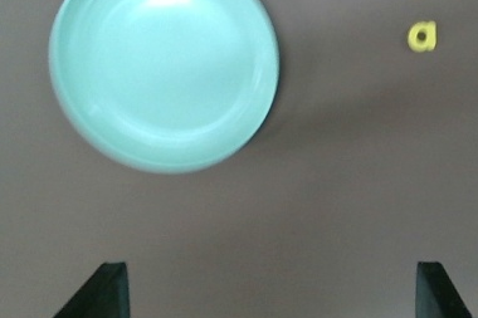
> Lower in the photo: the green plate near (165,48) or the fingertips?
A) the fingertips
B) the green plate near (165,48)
A
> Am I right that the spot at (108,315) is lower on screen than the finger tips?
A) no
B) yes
B
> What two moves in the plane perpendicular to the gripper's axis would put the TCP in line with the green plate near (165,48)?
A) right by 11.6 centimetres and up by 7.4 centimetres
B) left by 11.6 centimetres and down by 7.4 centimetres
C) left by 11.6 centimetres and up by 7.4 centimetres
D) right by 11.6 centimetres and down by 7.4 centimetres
C
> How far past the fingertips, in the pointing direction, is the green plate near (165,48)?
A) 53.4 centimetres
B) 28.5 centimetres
B
